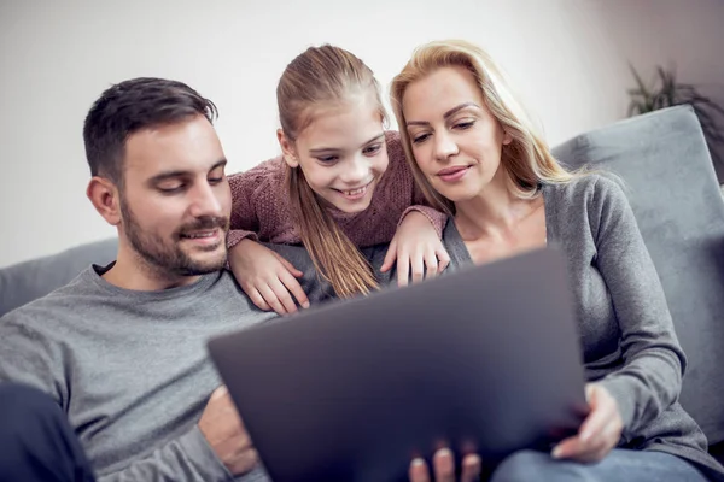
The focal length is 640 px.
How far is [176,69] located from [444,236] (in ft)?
3.23

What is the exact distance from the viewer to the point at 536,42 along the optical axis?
90.5 inches

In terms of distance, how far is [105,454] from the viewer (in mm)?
992

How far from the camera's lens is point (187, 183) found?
1.06 meters

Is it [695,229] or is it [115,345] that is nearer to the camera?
[115,345]

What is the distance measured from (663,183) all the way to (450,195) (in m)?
0.52

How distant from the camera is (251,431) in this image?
684mm

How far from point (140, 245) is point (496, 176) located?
672 mm

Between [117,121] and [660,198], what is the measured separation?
1.08 m

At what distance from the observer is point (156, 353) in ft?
3.48

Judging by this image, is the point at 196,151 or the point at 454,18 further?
the point at 454,18

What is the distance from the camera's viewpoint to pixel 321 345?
622mm

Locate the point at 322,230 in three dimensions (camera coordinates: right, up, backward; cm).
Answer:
(-8, 2, -123)

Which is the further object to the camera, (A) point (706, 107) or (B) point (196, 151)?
(A) point (706, 107)

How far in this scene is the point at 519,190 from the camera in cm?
124

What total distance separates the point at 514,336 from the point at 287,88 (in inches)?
27.4

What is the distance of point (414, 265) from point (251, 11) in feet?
3.63

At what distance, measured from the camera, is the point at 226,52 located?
1.85 m

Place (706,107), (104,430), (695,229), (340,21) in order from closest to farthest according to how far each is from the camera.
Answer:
(104,430)
(695,229)
(340,21)
(706,107)

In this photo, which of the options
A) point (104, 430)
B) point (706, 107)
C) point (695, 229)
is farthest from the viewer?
point (706, 107)

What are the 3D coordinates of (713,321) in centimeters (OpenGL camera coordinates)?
(74, -17, -136)

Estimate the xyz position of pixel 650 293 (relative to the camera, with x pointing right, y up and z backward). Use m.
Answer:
(0.46, -0.08, -1.03)

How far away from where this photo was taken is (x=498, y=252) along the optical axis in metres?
1.22
